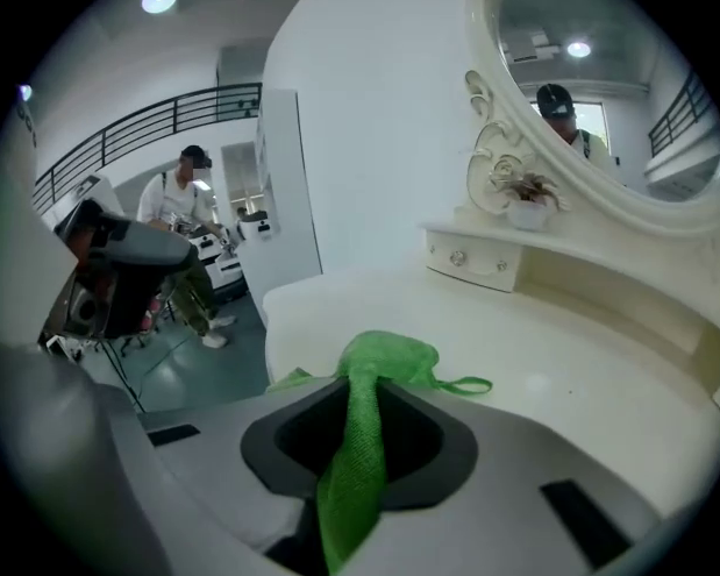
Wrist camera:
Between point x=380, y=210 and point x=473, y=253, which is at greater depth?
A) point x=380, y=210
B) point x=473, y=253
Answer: A) point x=380, y=210
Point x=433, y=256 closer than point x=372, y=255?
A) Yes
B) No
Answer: A) Yes
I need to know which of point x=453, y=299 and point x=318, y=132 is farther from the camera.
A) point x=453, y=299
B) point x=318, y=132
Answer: B) point x=318, y=132
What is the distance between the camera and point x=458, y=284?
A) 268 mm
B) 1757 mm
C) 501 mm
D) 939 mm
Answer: A) 268 mm
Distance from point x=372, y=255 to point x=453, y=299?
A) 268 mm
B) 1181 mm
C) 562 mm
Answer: C) 562 mm
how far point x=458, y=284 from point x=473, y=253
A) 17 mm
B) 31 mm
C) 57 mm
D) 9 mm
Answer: C) 57 mm
